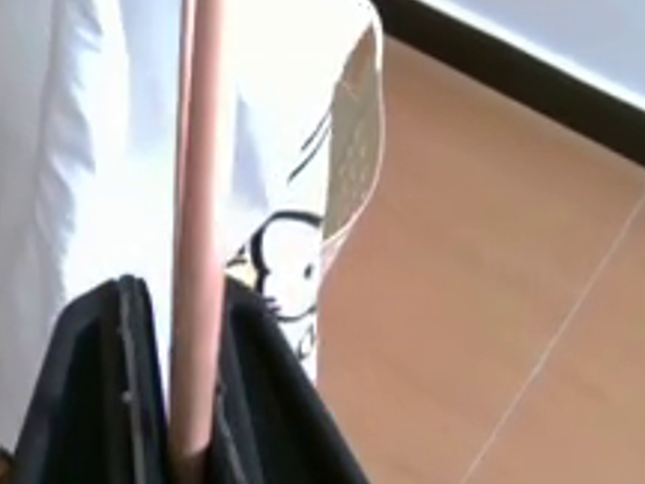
* **range to the spot at x=482, y=106:** 1.73 m
* **depth at the spot at x=500, y=377:** 1.40 m
* **the spot at x=392, y=246 distance from viewpoint:** 1.52 m
* **the spot at x=613, y=318 depth from viewpoint:** 1.48 m
* **distance camera to the spot at x=562, y=383:** 1.40 m
* **lens-to-spot at x=500, y=458 distance:** 1.32 m
* **the spot at x=637, y=52 range from camera:** 1.57 m
